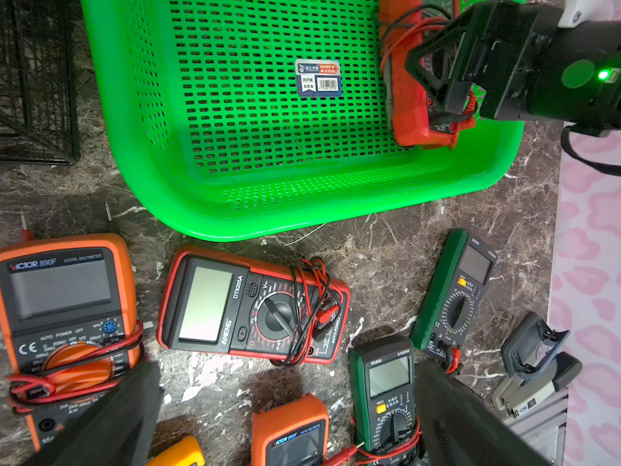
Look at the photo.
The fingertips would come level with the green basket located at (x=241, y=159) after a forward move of 19.7 cm.
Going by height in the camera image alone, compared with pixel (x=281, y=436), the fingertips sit higher.
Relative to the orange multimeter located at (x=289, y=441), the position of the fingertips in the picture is higher.
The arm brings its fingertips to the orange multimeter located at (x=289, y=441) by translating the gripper 0.2 cm right, 21.1 cm down and 8.4 cm forward.
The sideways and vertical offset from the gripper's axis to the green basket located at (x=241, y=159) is 4.5 cm left and 2.3 cm up.
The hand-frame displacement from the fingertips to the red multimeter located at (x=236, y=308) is 4.8 cm left, 8.8 cm down and 12.7 cm forward.
